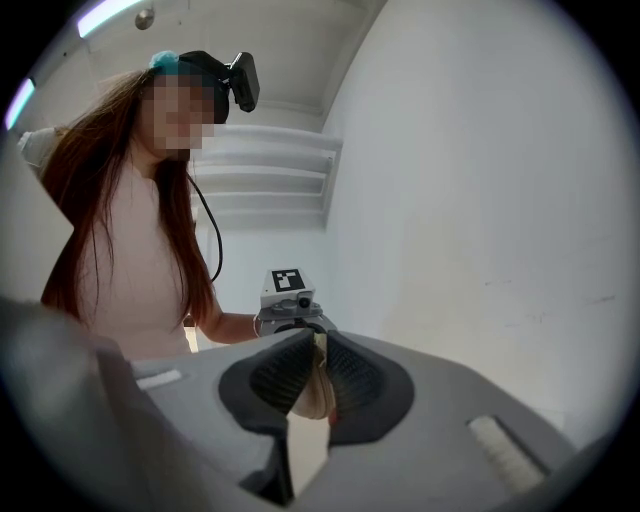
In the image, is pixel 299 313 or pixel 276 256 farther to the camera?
pixel 276 256

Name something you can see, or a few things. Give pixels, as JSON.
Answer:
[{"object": "garlic bulb", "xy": [312, 395]}]

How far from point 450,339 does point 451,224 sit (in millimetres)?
327

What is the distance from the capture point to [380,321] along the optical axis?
24.68 inches

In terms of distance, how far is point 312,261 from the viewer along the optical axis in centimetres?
122.4

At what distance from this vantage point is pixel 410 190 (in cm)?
45.5

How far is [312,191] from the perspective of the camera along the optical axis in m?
1.36

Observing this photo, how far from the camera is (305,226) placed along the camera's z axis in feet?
4.20

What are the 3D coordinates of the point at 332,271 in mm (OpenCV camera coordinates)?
(88, 131, 1147)

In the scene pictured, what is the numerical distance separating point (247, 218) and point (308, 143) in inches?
28.55

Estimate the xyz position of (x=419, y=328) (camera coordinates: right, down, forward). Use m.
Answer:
(0.335, 0.252, 0.431)

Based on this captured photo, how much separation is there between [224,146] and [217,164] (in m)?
0.14

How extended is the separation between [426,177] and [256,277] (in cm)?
113.8

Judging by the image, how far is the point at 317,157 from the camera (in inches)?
41.32

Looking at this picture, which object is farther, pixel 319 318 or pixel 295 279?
pixel 295 279

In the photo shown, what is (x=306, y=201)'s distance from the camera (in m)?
1.34

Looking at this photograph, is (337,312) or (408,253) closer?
(408,253)

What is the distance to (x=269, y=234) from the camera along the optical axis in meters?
1.17
